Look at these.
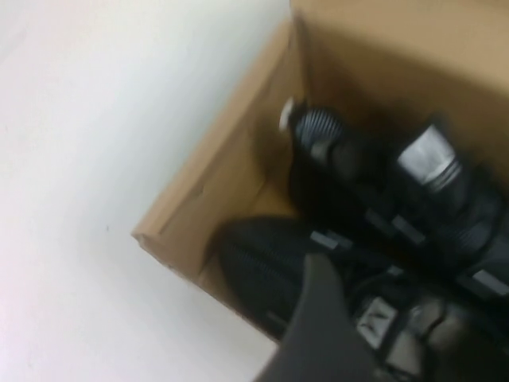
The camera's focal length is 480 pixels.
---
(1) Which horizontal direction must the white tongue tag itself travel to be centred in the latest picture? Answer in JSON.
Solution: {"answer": "left"}
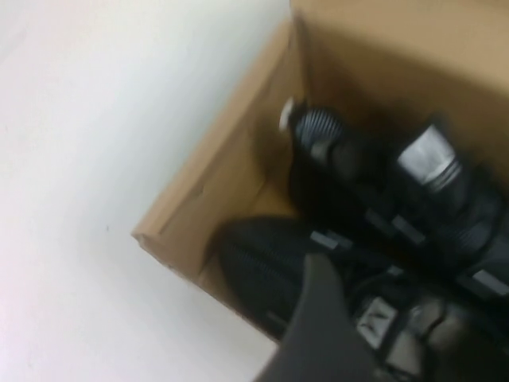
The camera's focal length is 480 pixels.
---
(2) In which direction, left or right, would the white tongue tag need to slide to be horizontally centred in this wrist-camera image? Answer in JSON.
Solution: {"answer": "left"}
